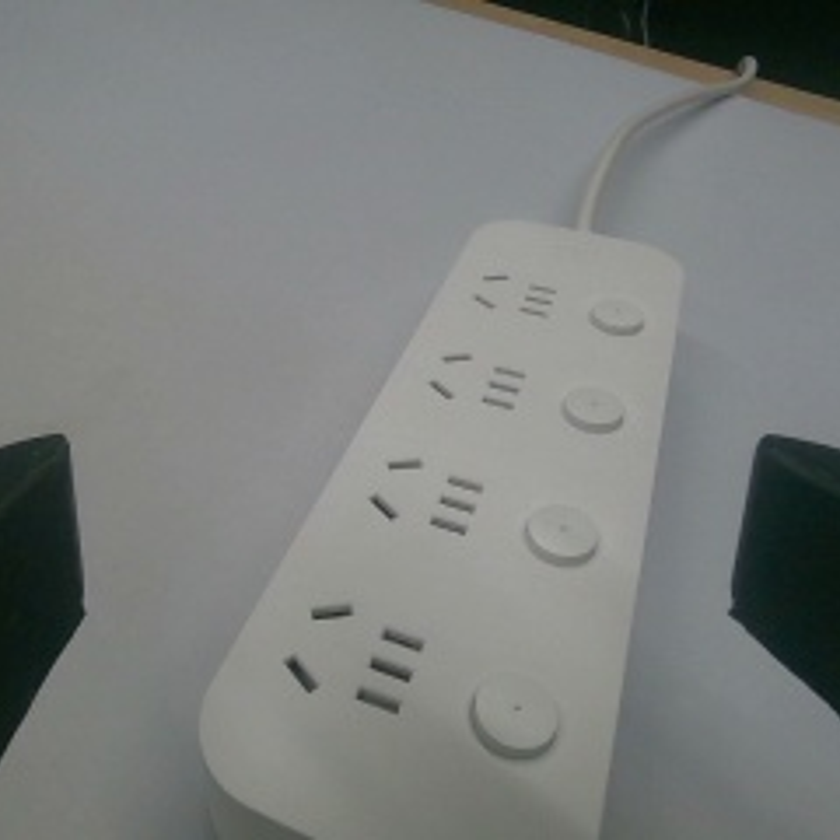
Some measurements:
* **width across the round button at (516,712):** 0.014 m
